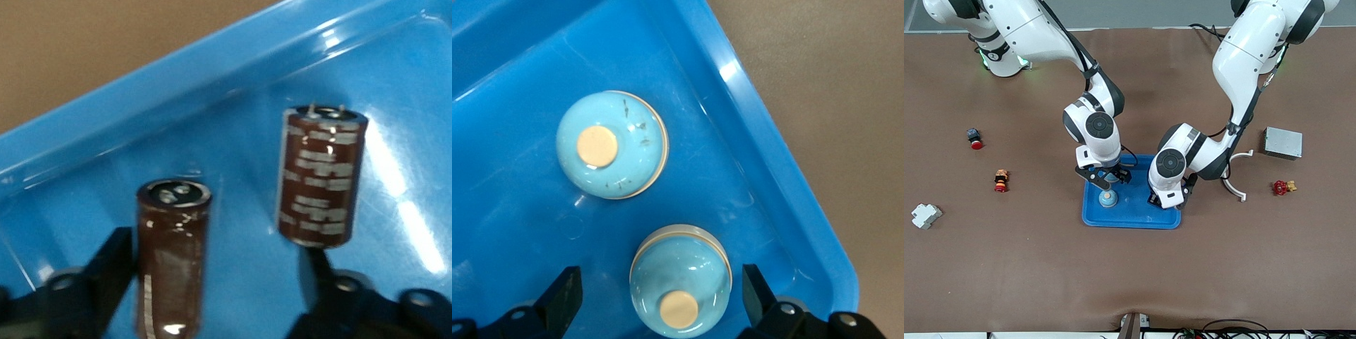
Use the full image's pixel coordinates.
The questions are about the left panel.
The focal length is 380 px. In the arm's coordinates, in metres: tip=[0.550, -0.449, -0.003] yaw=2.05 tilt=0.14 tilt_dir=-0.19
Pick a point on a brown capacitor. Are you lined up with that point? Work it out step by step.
Brown capacitor: pixel (172, 252)
Going straight down, the gripper lands at: (215, 256)
Gap right in the image ≈ -0.010 m
Gap up in the image ≈ 0.020 m
Image right, in the arm's axes = (cos(yaw), sin(yaw)) = (cos(2.05), sin(2.05)) = (-0.461, 0.887)
Image up, in the arm's axes = (-sin(yaw), cos(yaw)) = (-0.887, -0.461)
Move = gap right × image right + gap up × image up = -0.010 × (-0.461, 0.887) + 0.020 × (-0.887, -0.461) = (-0.013, -0.018) m
Target = tip + move = (0.550, -0.449) + (-0.013, -0.018) = (0.537, -0.467) m
Distance to move = √((-0.013)² + (-0.018)²) = 0.022 m
Lined up (within 0.02 m)? 0.022 ≥ 0.02, so no
